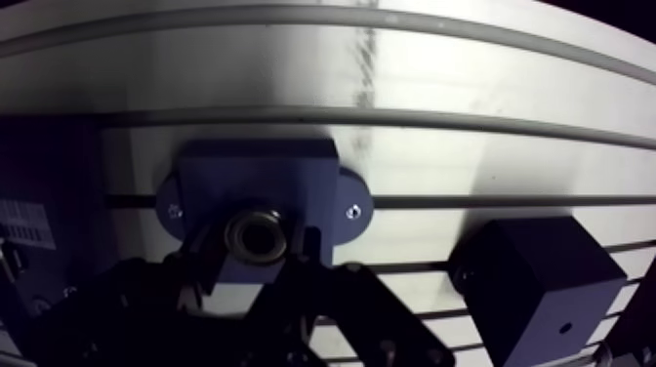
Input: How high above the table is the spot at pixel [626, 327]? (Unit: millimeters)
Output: 0
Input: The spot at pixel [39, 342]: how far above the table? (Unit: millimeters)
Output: 121
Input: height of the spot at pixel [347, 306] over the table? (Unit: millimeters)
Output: 92
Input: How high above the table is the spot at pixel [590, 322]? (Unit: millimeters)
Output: 71
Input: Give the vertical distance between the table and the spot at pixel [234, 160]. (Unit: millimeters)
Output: 23
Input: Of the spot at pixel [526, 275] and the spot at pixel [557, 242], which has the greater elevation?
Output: spot at pixel [526, 275]
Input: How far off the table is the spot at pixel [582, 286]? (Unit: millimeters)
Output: 70
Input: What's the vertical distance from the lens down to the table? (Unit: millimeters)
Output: 177
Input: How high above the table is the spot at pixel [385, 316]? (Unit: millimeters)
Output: 107
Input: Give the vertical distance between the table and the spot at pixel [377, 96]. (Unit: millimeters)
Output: 0
